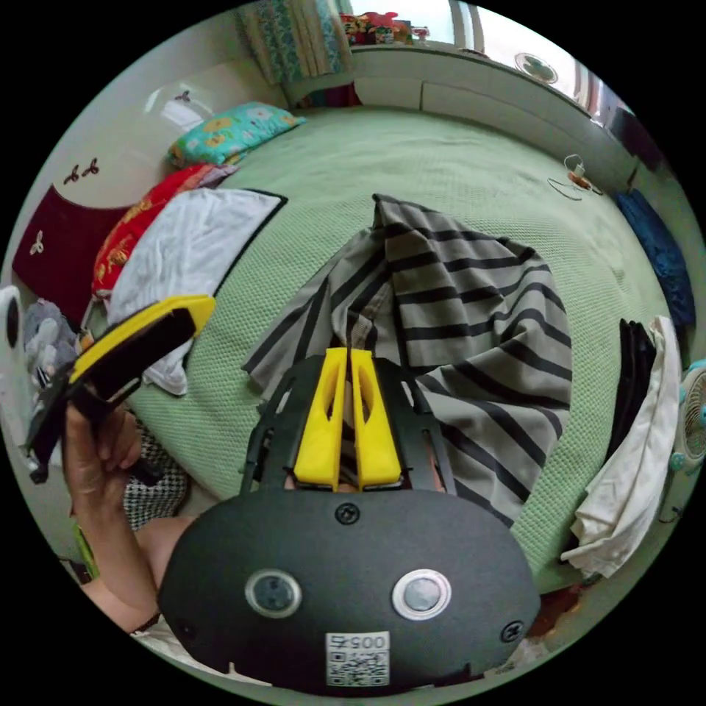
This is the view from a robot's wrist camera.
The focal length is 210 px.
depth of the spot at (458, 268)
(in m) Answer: 0.166
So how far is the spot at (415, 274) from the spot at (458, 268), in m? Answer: 0.047
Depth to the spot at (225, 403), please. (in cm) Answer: 20.3
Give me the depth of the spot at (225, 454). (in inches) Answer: 7.4
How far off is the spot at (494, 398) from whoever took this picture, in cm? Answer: 13.5
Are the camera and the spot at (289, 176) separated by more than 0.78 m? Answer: nope
